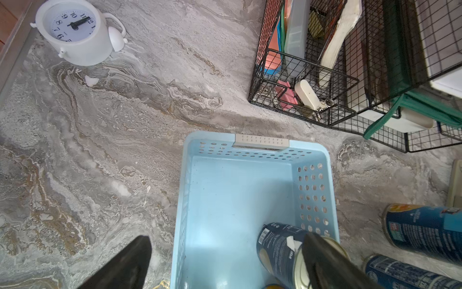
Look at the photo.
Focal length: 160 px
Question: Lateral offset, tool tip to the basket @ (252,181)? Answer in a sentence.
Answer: Measured left/right from the fingertips, the basket @ (252,181) sits 4.6 cm right.

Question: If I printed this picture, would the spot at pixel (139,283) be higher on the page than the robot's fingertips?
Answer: No.

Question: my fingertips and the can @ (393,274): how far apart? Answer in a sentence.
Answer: The gap from the gripper tips to the can @ (393,274) is around 34.2 cm.

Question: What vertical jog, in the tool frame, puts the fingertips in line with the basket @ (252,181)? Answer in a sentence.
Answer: The gripper's vertical error to the basket @ (252,181), expressed in its own frame, is 9.2 cm down.

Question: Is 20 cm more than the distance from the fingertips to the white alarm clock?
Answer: No.

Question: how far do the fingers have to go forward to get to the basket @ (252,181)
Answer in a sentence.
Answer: The gripper's remaining advance to be level with the basket @ (252,181) is 17.1 cm.

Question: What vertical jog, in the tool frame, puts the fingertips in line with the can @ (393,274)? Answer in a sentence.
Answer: The up/down offset of the can @ (393,274) from the tool axis, in gripper coordinates, is 19.7 cm down.

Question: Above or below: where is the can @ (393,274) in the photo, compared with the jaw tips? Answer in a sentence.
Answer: In the photo, the can @ (393,274) is below the jaw tips.

